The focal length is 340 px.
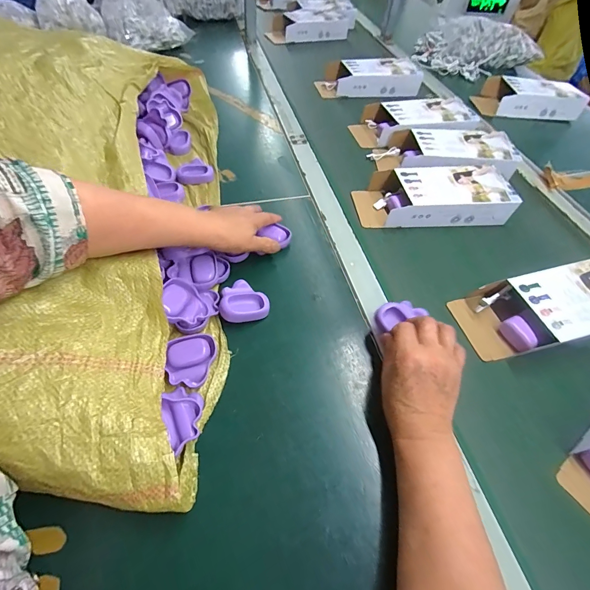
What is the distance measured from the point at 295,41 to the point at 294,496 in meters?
1.16

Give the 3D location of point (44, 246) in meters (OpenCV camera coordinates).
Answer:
(-0.221, -0.043, 0.297)

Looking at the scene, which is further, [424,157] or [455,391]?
[424,157]

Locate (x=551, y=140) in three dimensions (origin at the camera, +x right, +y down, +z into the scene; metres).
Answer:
(0.627, -0.379, 0.827)

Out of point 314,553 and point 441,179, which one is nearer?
point 314,553

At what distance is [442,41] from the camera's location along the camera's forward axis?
92.3 cm

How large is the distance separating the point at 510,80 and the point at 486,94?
53 millimetres

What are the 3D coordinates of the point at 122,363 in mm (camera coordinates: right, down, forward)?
(-168, 67, 327)

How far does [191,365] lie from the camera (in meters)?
0.39

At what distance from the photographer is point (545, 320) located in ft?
1.31

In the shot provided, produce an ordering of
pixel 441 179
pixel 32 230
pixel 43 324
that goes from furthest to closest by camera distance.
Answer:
pixel 441 179, pixel 43 324, pixel 32 230

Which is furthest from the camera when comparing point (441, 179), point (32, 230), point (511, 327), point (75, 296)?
point (441, 179)

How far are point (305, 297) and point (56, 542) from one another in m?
0.35

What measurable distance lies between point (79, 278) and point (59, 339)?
0.259ft

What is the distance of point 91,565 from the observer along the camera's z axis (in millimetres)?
287

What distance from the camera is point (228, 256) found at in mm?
480

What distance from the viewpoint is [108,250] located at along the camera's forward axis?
14.14 inches

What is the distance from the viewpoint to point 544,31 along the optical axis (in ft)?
6.36

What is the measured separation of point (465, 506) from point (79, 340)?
0.37 meters

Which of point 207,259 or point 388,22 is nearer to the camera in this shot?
point 207,259

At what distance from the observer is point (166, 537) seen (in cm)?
30.3

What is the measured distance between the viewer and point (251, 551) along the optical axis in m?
0.30

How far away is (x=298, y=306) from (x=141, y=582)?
1.029 feet
